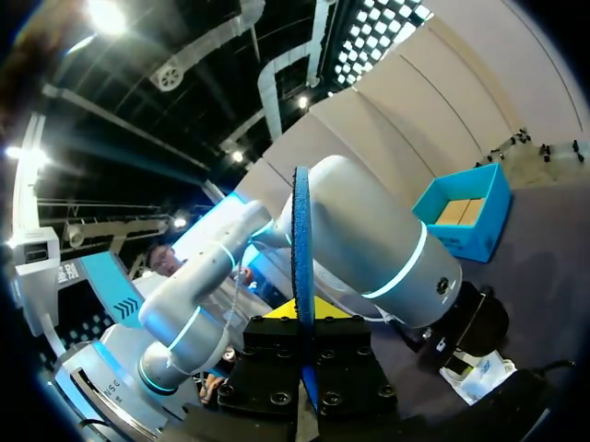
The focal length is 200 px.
The nearer to the camera, of point (286,79) and point (455,267), is point (455,267).
Behind point (389,114), at a greater camera distance, sits point (206,183), by 161.6 inches.
The image puts point (462,198) at a depth of 25.3 inches.
Point (423,214) appears at a camera distance of 28.5 inches.
Point (355,274) has a depth from the camera of 6.3 inches.
